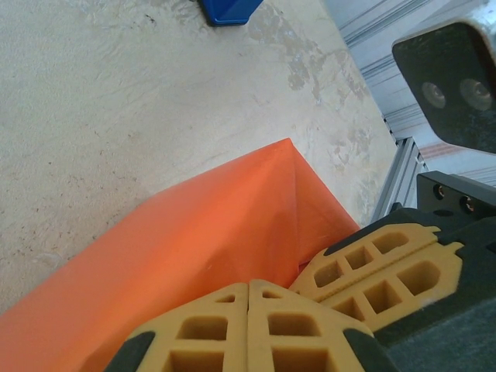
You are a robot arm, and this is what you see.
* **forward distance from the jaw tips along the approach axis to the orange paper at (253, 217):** 1.0 in.
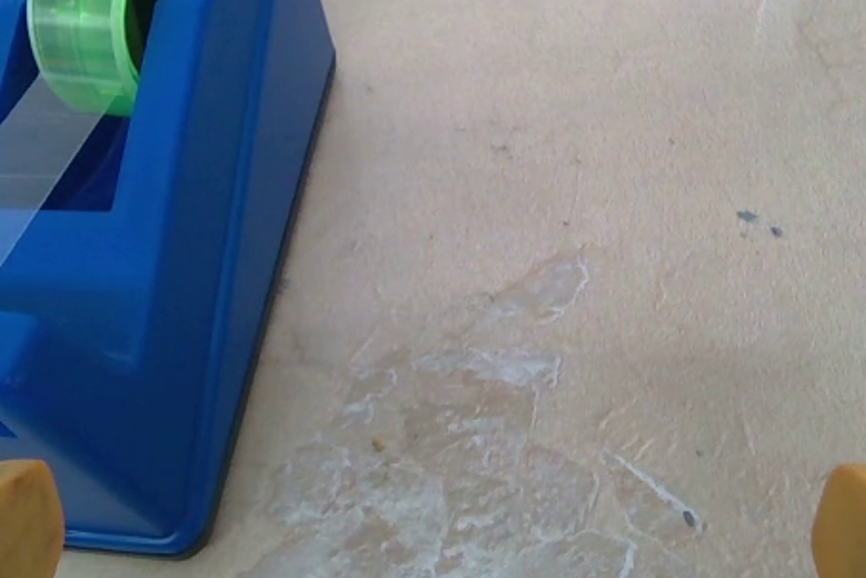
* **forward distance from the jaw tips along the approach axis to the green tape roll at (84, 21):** 3.0 in.
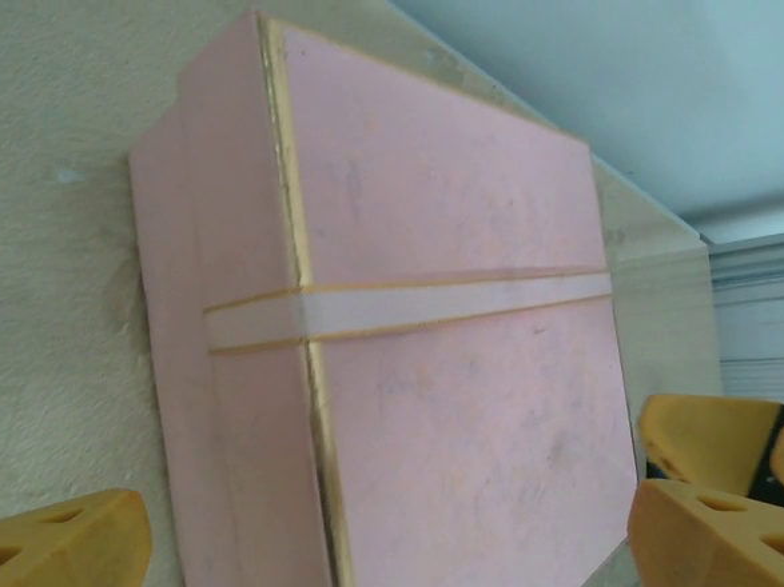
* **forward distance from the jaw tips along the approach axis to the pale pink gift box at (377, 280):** 1.2 in.
